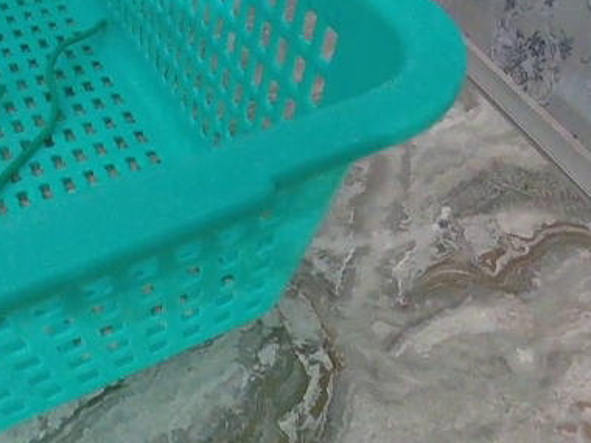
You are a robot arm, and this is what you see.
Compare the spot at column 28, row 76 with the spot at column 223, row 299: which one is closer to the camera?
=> the spot at column 223, row 299
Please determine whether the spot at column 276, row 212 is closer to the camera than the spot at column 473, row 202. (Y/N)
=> Y
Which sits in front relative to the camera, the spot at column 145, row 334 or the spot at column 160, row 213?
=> the spot at column 160, row 213
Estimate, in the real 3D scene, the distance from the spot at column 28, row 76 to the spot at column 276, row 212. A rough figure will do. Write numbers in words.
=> twenty-one centimetres
